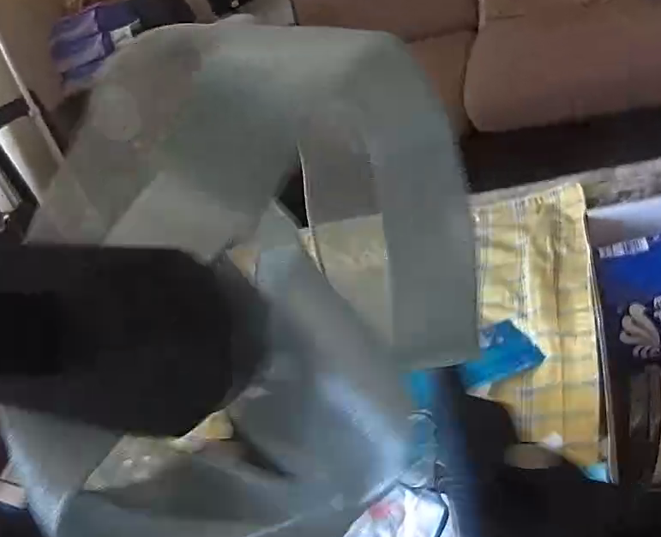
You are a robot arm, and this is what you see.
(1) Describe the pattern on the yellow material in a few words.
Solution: checked, with thin crossing lines
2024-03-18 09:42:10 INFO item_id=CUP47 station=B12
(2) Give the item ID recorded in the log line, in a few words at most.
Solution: CUP47
(3) Estimate the camera's range to the yellow checked cloth seen at column 521, row 238.
Solution: 0.565 m
(4) Please tell me the depth of the spot at pixel column 605, row 0 as seen from the camera.
Solution: 1.148 m
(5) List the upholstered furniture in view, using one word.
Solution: Sofa
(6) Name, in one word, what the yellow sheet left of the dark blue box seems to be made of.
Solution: Fabric
